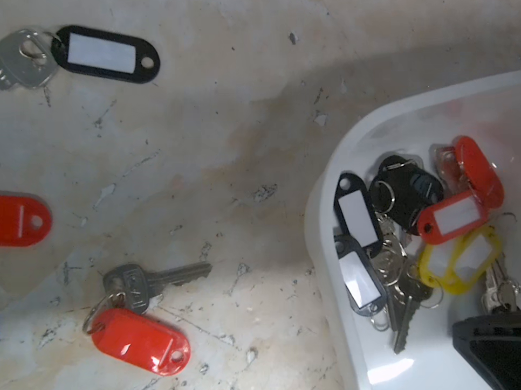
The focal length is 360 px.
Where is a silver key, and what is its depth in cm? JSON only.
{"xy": [18, 68], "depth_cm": 17.2}
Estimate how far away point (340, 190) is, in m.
0.20
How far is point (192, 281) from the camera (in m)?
0.19
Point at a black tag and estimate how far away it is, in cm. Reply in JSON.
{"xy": [147, 59], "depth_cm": 18.7}
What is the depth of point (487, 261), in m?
0.22
